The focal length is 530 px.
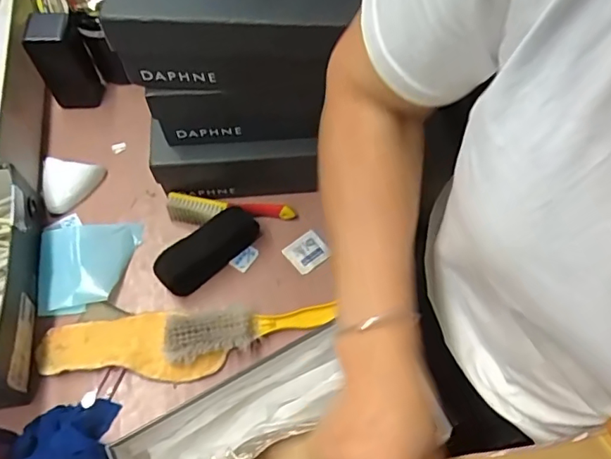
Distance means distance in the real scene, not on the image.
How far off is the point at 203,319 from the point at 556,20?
47.2cm

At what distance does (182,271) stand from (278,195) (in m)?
0.177

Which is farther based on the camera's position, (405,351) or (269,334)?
(269,334)

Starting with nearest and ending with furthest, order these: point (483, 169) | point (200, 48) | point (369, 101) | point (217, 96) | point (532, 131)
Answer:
1. point (532, 131)
2. point (483, 169)
3. point (369, 101)
4. point (200, 48)
5. point (217, 96)

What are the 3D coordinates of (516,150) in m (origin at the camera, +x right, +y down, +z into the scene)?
(0.100, -0.037, 0.251)

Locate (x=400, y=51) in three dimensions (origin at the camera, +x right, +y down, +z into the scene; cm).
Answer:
(5.4, -10.1, 30.1)

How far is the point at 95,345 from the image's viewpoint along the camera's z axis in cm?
59.8

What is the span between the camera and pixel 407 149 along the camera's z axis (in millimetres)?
376

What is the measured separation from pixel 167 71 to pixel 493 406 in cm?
41.3

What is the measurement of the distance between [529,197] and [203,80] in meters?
0.365

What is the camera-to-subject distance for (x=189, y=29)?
46.1 cm

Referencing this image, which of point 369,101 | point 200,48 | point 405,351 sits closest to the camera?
point 405,351

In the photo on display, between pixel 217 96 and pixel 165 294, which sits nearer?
pixel 217 96

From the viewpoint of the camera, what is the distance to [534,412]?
1.256 ft

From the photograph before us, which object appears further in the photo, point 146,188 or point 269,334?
point 146,188

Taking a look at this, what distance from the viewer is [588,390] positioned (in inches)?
12.99

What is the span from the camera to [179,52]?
48.8cm

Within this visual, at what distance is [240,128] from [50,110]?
1.000 ft

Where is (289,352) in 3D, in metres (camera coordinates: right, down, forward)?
(-0.016, 0.127, 0.551)

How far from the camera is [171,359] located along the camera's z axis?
0.581 m

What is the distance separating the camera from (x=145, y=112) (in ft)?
2.388

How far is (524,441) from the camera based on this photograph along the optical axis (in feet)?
1.347

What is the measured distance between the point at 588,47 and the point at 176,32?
355 mm
